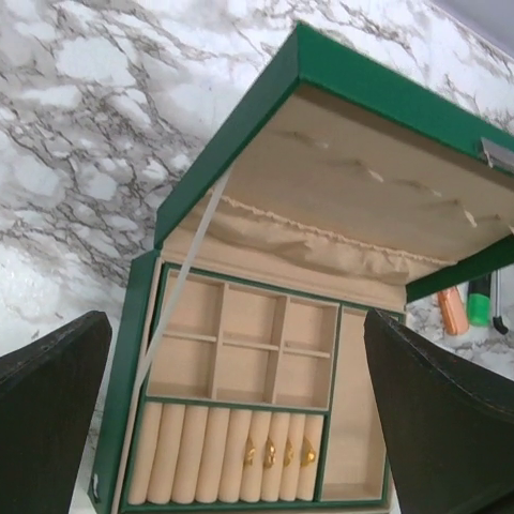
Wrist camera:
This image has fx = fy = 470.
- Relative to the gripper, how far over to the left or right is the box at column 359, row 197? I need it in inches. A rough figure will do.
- For the box at column 359, row 197: 3 inches to the right.
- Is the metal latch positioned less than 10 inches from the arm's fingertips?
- Yes
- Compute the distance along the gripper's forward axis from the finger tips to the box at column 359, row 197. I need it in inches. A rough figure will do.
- 5 inches from the fingertips.
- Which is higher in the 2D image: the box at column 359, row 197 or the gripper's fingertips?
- The box at column 359, row 197 is higher in the 2D image.
